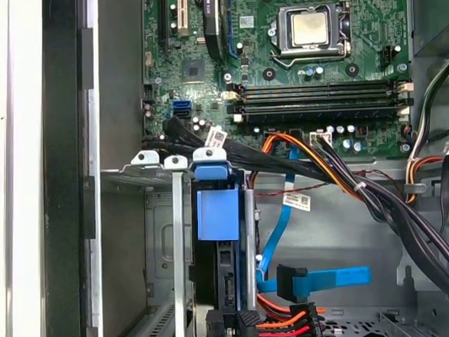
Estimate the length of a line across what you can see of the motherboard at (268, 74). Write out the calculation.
Actual size ≈ 24.6 cm
Edges: (144, 74), (409, 74)
Size in the image = 409 − 144 = 265 px
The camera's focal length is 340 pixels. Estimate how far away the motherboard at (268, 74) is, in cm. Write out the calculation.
Distance from the camera = focal length × actual size ÷ size in the image = 340 × 24.6 ÷ 265 = 31.6 cm
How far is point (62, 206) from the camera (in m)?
0.166
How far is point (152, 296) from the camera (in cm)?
33.0
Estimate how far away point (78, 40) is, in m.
0.169
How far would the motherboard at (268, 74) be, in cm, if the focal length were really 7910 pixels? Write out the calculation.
Distance from the camera = focal length × actual size ÷ size in the image = 7910 × 24.6 ÷ 265 = 734.3 cm
